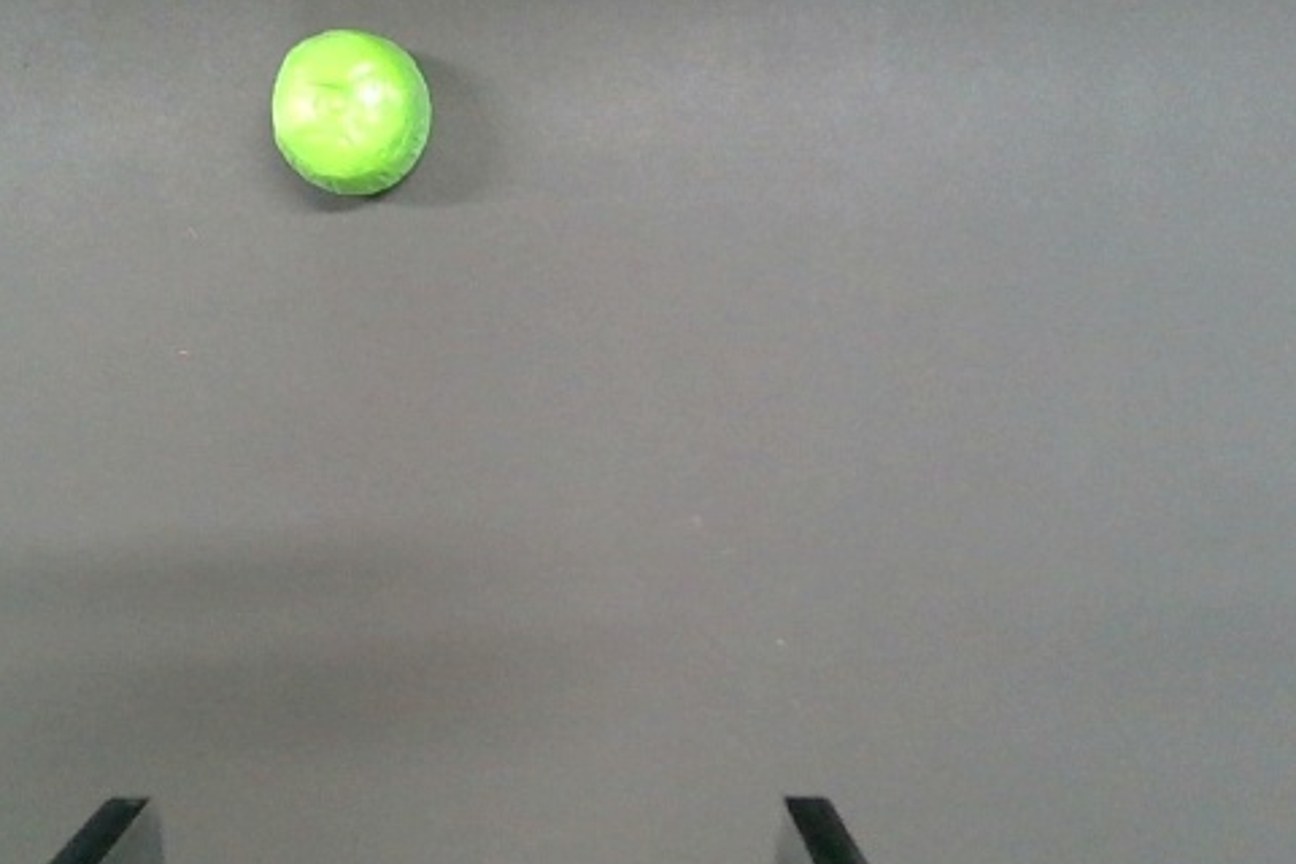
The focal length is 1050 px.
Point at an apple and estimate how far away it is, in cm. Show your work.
Location: (352, 112)
Edge pixels: (352, 31), (352, 195)
Apparent size = 195 - 31 = 164 px
True size ≈ 7.3 cm
Depth = focal length · true size / apparent size = 1050 · 7.3 / 164 = 46.7 cm
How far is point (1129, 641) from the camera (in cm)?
58.1
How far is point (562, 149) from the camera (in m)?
0.534
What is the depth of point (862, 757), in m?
0.599
